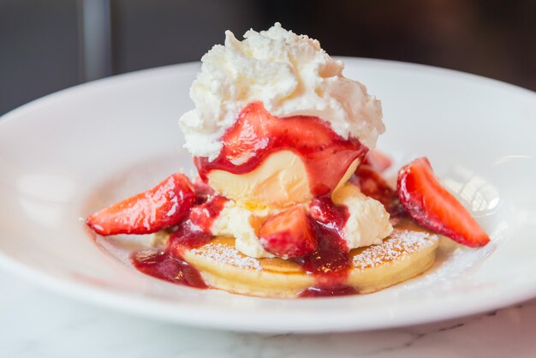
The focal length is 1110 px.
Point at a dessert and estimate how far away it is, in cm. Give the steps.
Pixel: (288, 185)
Edge pixels: (90, 216), (487, 236)
Size in the image = sqrt((487 - 90)**2 + (236 - 216)**2) = 398 px
Actual size ~ 14.9 cm
Distance from the camera = focal length * actual size / size in the image = 1110 * 14.9 / 398 = 41.6 cm
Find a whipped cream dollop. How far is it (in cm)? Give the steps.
Pixel: (276, 86)
Edge pixels: (191, 88), (379, 102)
Size in the image = sqrt((379 - 191)**2 + (102 - 88)**2) = 189 px
Actual size ~ 7.1 cm
Distance from the camera = focal length * actual size / size in the image = 1110 * 7.1 / 189 = 41.7 cm
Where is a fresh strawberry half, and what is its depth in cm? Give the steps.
Pixel: (147, 209)
Edge pixels: (92, 229), (193, 192)
Size in the image = sqrt((193 - 92)**2 + (229 - 192)**2) = 108 px
Actual size ~ 4.2 cm
Distance from the camera = focal length * actual size / size in the image = 1110 * 4.2 / 108 = 43.2 cm
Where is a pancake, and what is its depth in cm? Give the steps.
Pixel: (295, 281)
Edge pixels: (187, 262), (434, 257)
Size in the image = sqrt((434 - 187)**2 + (262 - 257)**2) = 247 px
Actual size ~ 9.0 cm
Distance from the camera = focal length * actual size / size in the image = 1110 * 9.0 / 247 = 40.4 cm
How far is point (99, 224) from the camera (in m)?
0.433
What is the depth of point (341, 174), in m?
0.425
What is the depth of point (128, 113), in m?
0.522
